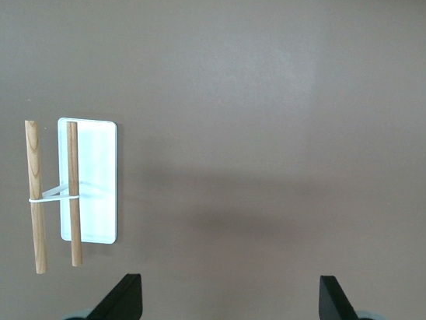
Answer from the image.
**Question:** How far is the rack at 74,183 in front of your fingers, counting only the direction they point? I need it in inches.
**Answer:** 12.2 in ahead.

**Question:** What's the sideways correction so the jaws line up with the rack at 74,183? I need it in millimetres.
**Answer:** 269 mm left, roughly.

